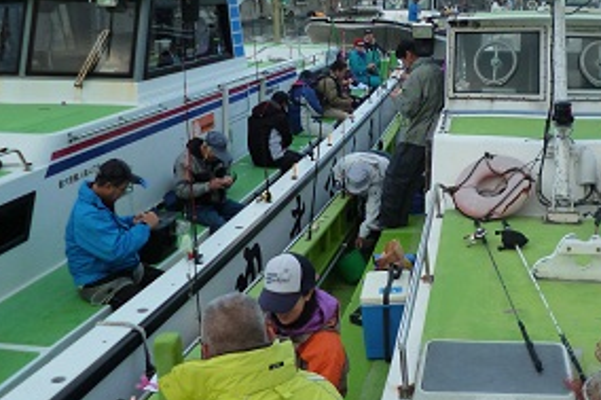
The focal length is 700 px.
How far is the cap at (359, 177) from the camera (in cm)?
520.0
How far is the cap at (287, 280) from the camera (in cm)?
252.0
